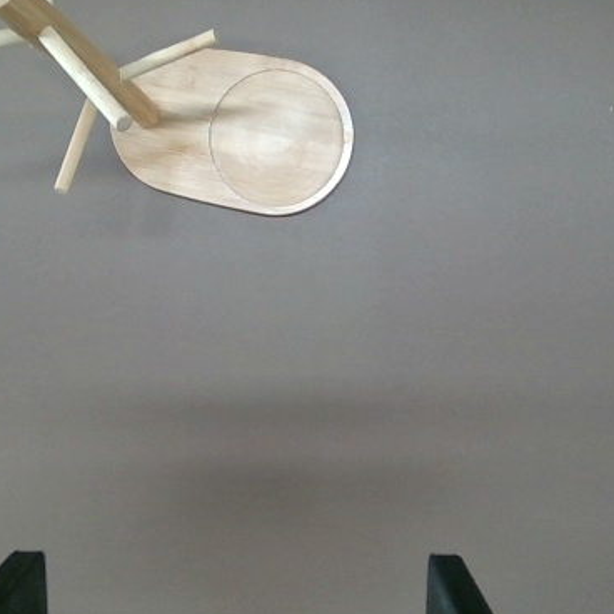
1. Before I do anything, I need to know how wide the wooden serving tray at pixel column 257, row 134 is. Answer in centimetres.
17.2 cm
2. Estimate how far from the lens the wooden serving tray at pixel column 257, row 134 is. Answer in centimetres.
57.1 cm
